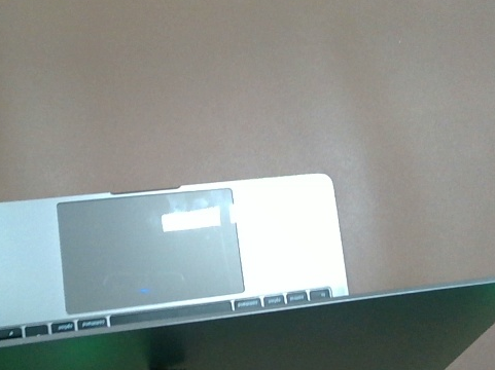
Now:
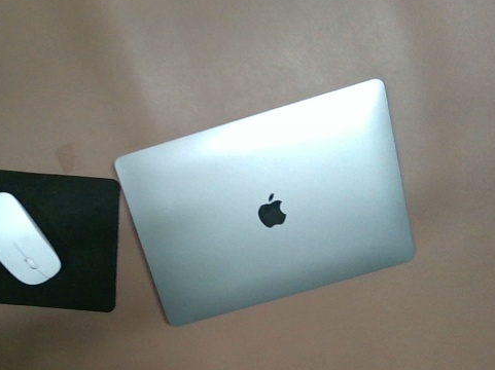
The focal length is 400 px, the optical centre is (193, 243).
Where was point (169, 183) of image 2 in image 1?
[16, 260]
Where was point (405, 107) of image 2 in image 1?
[359, 219]
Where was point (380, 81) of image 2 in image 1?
[328, 181]
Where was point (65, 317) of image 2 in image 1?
out of view
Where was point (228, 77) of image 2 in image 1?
[134, 137]
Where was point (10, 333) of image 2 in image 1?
out of view
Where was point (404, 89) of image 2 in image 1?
[358, 198]
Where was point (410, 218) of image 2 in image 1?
out of view
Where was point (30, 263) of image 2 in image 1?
out of view
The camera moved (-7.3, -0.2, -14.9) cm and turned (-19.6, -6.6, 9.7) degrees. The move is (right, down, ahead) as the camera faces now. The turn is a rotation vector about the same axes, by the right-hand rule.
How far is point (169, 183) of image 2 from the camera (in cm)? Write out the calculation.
Same point in image 1: (16, 260)
Lens distortion: small
With the camera's turn undone = (16, 260) rotated by (19.6, 6.6, -9.7) degrees = (58, 149)
Parallax in x = 58 - 169 = -111 px
Pixels from centre = 58 - 193 = -135 px
Depth = (focal length * move right - pixels from centre * move ahead) / parallax = (400 * (-7.3) - (-135) * (-14.9)) / (-111) = (-2920 - 2011.5) / (-111) = -4931.5 / (-111) = 44.4 cm
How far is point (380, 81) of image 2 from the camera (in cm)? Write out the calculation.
Same point in image 1: (328, 181)
Lens distortion: small
With the camera's turn undone = (328, 181) rotated by (19.6, 6.6, -9.7) degrees = (377, -13)
Parallax in y = -13 - 81 = -94 px
Pixels from centre = -13 - 243 = -256 px
Depth = (focal length * move down - pixels from centre * move ahead) / parallax = (400 * (-0.2) - (-256) * (-14.9)) / (-94) = (-80 - 3814.4) / (-94) = -3894.4 / (-94) = 41.4 cm
